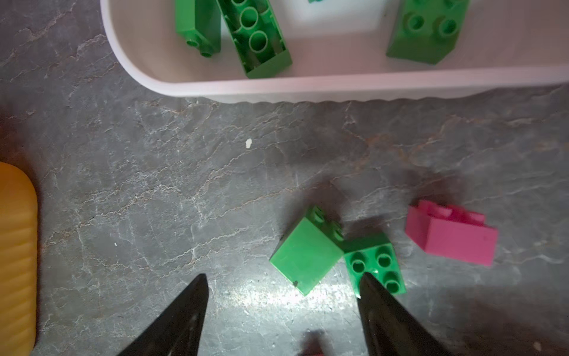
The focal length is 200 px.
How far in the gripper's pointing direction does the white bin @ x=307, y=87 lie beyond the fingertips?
About 3.0 centimeters.
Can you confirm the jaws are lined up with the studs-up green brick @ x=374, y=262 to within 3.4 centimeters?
No
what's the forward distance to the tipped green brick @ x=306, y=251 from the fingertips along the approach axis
3.1 centimeters forward.
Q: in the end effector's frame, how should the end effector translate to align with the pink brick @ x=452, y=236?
Adjust 9.5 centimeters to the right and 1.0 centimeters up.
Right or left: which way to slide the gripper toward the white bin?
Right!
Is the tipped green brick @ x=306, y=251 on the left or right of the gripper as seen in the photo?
Right, that's it.
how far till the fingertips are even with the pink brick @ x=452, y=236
About 2.0 centimeters along the axis.
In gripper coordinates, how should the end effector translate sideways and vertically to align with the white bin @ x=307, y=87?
In the gripper's frame, pointing the fingers straight at the white bin @ x=307, y=87 calls for a shift of 1.3 centimeters to the right and 7.9 centimeters up.
